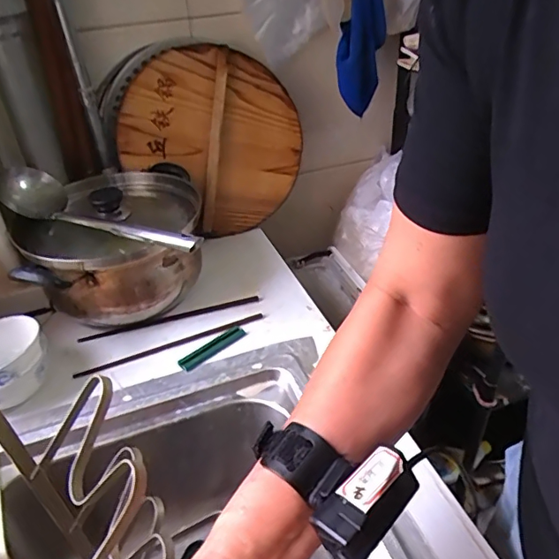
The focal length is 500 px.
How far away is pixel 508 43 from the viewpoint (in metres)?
0.216

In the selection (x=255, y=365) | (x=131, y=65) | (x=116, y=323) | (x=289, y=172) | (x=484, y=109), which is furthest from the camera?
(x=289, y=172)

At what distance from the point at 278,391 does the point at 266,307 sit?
0.502 feet

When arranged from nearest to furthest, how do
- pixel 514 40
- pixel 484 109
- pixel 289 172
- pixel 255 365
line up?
pixel 514 40
pixel 484 109
pixel 255 365
pixel 289 172

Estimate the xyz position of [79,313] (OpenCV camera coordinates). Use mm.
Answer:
(-258, 43, 648)

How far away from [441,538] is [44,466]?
1.203ft

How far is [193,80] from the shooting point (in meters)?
0.818

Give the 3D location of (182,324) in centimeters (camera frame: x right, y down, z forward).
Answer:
(-13.2, 6.1, 68.6)

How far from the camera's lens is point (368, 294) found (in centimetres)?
37.4

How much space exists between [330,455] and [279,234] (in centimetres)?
83.3

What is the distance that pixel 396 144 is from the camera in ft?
3.349

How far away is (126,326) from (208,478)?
22.3 centimetres

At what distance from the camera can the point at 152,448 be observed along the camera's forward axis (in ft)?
1.879

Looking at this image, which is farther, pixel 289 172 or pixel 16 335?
pixel 289 172

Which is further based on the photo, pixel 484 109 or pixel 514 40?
pixel 484 109

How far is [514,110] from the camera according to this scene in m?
0.220

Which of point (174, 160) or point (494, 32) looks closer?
point (494, 32)

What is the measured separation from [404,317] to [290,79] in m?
0.666

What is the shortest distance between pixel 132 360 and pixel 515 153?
52.6 cm

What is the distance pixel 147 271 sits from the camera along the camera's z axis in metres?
0.633

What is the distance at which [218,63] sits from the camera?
823mm

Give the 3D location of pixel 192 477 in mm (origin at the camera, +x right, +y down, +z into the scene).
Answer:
(-108, 245, 624)

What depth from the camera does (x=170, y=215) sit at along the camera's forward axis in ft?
2.514
